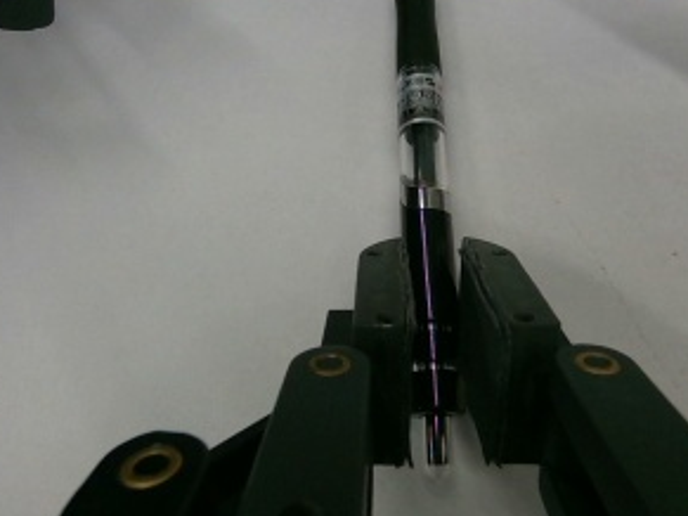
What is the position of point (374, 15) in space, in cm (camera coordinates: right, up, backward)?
(1.0, 7.5, -15.6)

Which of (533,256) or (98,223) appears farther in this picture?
(98,223)

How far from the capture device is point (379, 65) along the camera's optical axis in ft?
0.486

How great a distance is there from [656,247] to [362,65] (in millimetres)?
93

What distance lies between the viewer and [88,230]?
0.495 ft

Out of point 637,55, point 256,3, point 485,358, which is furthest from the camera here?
point 256,3

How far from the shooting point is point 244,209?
141 millimetres

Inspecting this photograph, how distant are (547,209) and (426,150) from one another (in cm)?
3.7

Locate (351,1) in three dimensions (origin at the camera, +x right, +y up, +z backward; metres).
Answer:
(0.002, 0.081, -0.161)

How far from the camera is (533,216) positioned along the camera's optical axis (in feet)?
0.390

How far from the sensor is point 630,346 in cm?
10.3

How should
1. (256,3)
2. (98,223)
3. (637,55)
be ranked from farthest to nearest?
(256,3) → (98,223) → (637,55)

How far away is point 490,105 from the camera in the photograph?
0.438 ft

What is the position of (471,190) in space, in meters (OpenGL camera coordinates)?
(0.032, 0.017, -0.126)

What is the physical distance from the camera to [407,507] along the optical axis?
10.3cm

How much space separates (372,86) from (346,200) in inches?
1.45

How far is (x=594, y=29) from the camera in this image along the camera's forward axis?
134 millimetres

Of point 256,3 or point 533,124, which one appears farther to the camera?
point 256,3

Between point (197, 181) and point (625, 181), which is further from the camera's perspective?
point (197, 181)

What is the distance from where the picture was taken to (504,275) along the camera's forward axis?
7.8 cm

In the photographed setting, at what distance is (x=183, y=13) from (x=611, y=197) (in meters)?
0.150

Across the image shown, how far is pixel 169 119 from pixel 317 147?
0.051 meters

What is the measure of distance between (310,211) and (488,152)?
4.8cm
